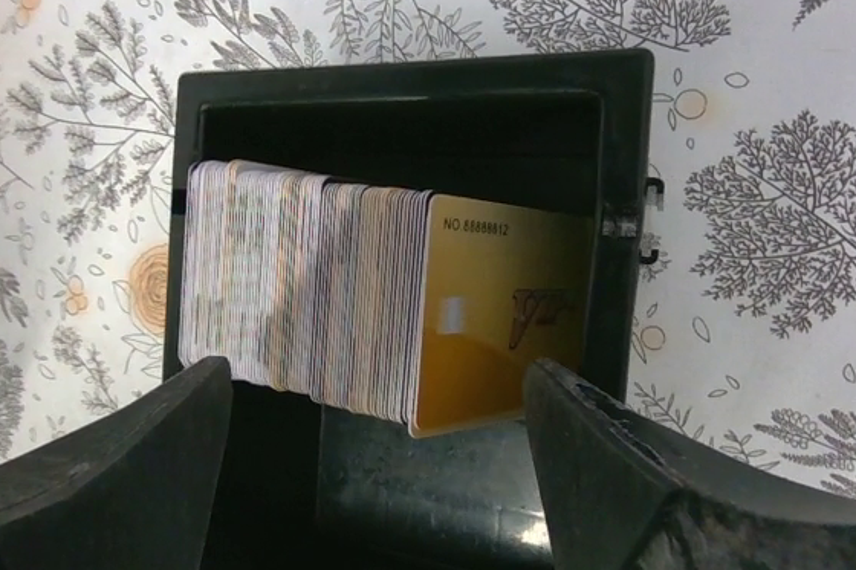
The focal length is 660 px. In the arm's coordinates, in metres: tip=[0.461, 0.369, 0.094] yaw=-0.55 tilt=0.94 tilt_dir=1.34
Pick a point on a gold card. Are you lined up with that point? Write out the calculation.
Gold card: pixel (506, 268)
Going straight down, the gripper lands at: (383, 366)
Gap right in the picture ≈ 0.023 m
Gap up in the picture ≈ 0.024 m
Picture right, in the arm's axes = (cos(yaw), sin(yaw)) = (cos(-0.55), sin(-0.55)) = (0.853, -0.523)
Picture up, in the arm's axes = (-sin(yaw), cos(yaw)) = (0.523, 0.853)
Move = gap right × picture right + gap up × picture up = 0.023 × (0.853, -0.523) + 0.024 × (0.523, 0.853) = (0.032, 0.008) m
Goal = tip + move = (0.461, 0.369) + (0.032, 0.008) = (0.493, 0.377) m
Distance to move = √(0.032² + 0.008²) = 0.033 m
Lined up (within 0.02 m)? 0.033 ≥ 0.02, so no
